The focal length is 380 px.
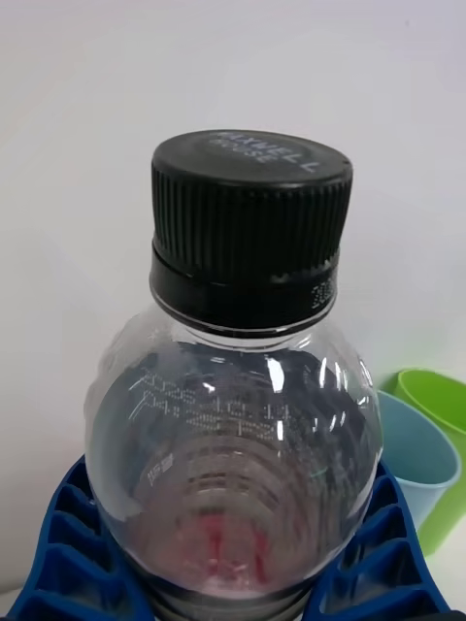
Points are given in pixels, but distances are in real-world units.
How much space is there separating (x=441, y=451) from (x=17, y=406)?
0.422 metres

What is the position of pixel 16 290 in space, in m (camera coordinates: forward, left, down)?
(0.259, 0.148, -0.015)

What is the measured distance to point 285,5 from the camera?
0.864ft

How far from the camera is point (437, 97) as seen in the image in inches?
14.32

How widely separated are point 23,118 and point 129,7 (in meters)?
0.090

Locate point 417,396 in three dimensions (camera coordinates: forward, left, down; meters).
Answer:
(0.568, -0.279, 0.126)

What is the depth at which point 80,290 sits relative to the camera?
280mm

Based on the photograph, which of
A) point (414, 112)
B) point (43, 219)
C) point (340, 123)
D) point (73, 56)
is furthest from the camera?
point (414, 112)

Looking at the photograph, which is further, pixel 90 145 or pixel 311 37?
pixel 311 37

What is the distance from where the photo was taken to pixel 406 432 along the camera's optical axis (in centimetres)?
46.0

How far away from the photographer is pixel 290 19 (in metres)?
0.269

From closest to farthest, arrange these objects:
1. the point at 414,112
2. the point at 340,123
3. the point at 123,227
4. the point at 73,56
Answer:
the point at 73,56, the point at 123,227, the point at 340,123, the point at 414,112

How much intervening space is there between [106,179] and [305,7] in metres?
0.189

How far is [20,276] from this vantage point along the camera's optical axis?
0.257 metres

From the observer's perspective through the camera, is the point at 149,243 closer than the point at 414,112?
Yes

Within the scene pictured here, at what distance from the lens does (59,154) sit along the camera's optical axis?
23.7 centimetres

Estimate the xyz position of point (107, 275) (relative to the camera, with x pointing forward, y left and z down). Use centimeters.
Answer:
(28.5, 9.3, -2.8)

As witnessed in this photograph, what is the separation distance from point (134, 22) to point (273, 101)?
11.0 cm

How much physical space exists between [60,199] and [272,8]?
195 millimetres

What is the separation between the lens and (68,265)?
10.55 inches

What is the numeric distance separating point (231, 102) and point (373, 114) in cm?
14.3

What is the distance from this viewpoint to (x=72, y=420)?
1.075 ft

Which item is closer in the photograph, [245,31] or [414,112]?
[245,31]
